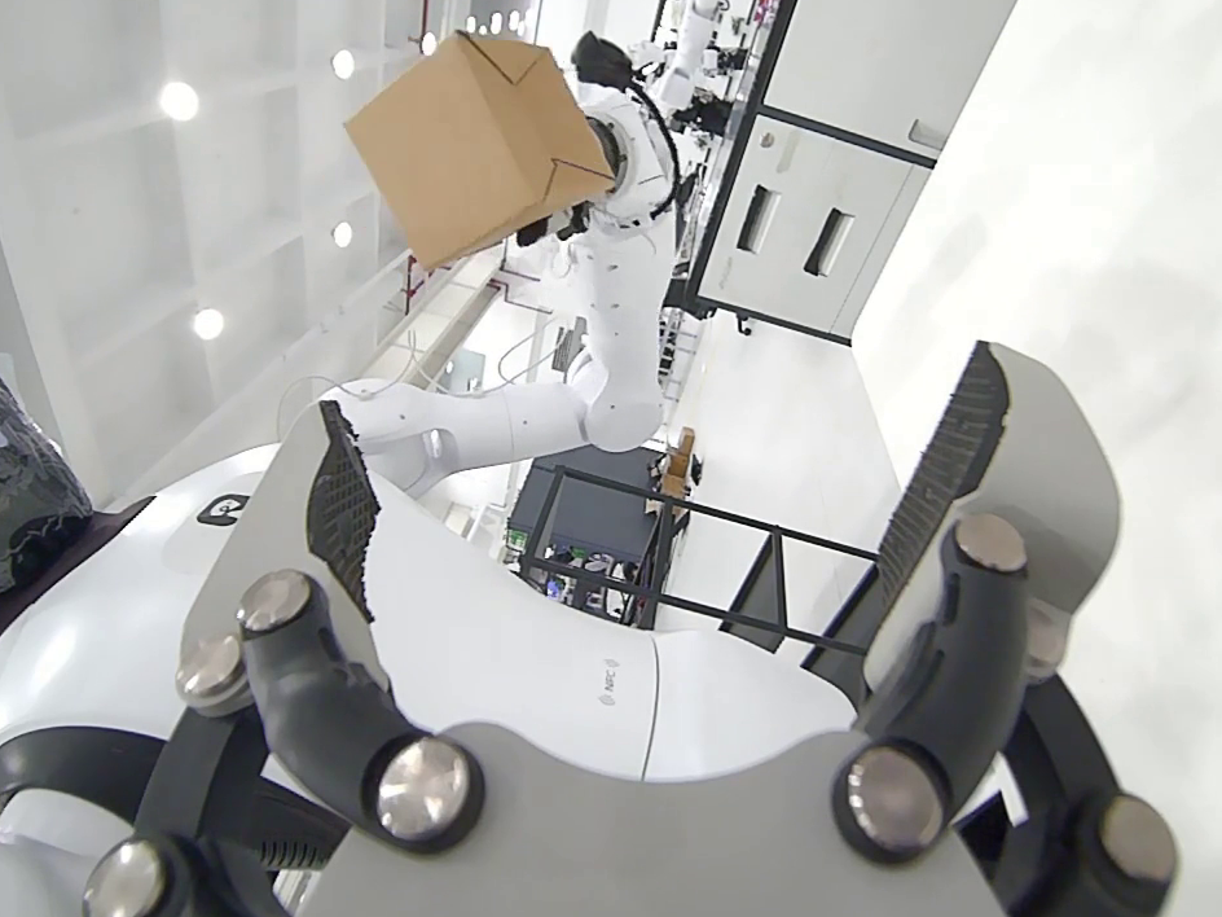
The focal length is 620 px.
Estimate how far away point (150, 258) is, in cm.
416.1
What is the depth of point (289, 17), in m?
4.484
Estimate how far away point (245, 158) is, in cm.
451.3
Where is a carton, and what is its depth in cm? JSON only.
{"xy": [466, 152], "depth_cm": 26.6}
